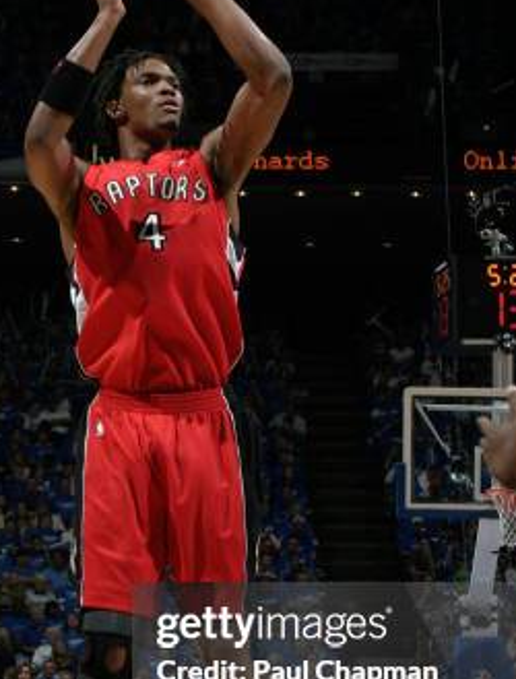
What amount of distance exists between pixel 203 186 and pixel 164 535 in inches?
46.5

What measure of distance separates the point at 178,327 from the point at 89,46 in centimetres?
95

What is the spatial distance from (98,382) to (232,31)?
1.23 meters

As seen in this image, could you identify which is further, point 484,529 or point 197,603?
point 484,529

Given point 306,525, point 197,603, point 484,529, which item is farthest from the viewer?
point 306,525

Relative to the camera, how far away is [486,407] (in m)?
15.8

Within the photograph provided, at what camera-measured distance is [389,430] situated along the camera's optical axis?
26.7 m

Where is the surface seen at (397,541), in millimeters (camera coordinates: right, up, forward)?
(2034, -2952, 25280)

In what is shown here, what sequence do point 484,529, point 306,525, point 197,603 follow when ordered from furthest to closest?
point 306,525 → point 484,529 → point 197,603

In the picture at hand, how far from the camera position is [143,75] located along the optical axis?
5.95 meters

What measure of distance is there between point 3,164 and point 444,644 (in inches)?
361

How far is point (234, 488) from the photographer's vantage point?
222 inches

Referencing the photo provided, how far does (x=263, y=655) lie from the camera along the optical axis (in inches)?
740

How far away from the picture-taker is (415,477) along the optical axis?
16.0 metres

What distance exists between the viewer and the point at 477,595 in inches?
588

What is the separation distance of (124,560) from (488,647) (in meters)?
9.82

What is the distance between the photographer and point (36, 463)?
24.3 m

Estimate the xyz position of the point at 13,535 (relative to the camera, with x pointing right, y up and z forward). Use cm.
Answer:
(-326, -261, 2288)

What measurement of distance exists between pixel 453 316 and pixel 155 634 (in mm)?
4426

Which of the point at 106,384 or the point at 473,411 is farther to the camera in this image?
the point at 473,411

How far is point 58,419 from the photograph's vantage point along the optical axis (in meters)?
25.3

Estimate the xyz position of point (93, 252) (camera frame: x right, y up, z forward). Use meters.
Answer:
(-0.55, 0.29, 5.75)
